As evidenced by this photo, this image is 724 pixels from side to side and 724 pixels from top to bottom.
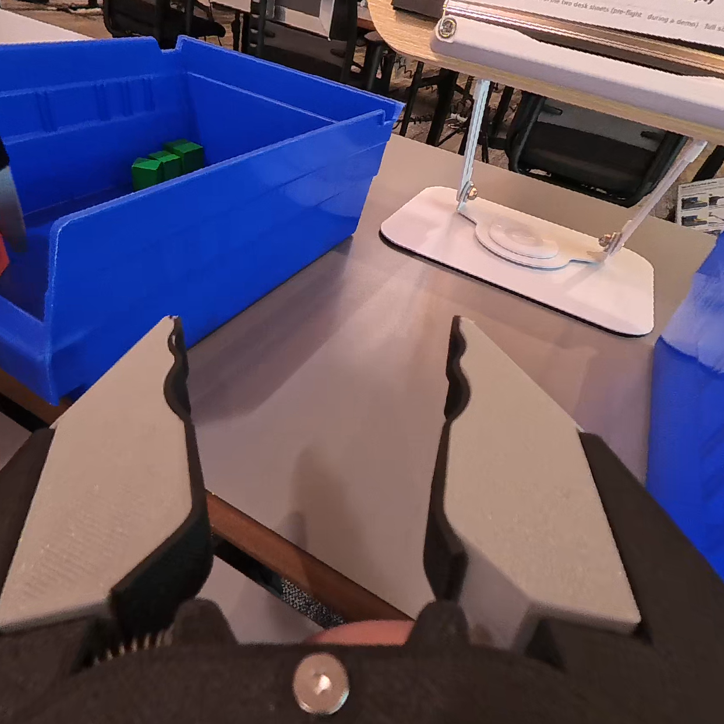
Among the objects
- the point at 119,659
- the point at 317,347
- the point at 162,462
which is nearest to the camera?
the point at 119,659

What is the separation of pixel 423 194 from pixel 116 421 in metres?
0.453

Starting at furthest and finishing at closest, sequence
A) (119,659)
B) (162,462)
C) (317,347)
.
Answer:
1. (317,347)
2. (162,462)
3. (119,659)

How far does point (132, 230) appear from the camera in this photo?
0.166m

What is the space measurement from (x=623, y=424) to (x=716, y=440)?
95 mm

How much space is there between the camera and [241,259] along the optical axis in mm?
251

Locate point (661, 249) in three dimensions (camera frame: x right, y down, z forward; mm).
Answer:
(299, -115, 510)

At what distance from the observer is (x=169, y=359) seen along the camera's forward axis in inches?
4.12

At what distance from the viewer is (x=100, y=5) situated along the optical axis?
468.6 centimetres

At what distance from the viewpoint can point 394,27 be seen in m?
0.330

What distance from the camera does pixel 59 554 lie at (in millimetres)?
62

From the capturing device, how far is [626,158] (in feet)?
5.623

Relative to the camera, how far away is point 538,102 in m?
1.701

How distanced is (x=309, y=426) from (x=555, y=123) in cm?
187.7

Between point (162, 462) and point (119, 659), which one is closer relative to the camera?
point (119, 659)

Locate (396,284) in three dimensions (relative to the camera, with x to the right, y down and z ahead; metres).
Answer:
(0.023, -0.058, 0.355)

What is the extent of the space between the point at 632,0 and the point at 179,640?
1.232 feet

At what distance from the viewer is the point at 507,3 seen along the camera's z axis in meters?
0.304

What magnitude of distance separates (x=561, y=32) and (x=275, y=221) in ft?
0.684

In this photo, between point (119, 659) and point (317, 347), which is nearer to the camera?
point (119, 659)

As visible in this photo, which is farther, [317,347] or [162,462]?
[317,347]

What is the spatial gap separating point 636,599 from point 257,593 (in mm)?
138

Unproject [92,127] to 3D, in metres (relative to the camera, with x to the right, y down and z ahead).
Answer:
(-0.205, -0.176, 0.334)
